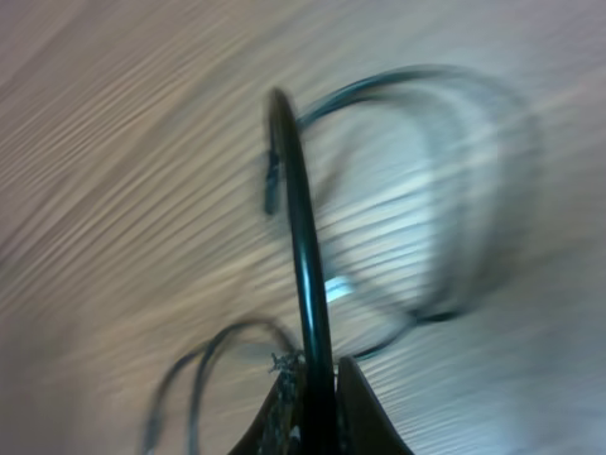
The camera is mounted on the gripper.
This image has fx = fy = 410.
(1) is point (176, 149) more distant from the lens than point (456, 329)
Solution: yes
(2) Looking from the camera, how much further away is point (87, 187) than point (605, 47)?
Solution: around 0.136 m
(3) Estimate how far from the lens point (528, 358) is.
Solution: around 0.211 m
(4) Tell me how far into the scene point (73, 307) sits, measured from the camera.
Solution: around 0.339 m
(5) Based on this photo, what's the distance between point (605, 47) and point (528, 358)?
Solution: around 0.161 m
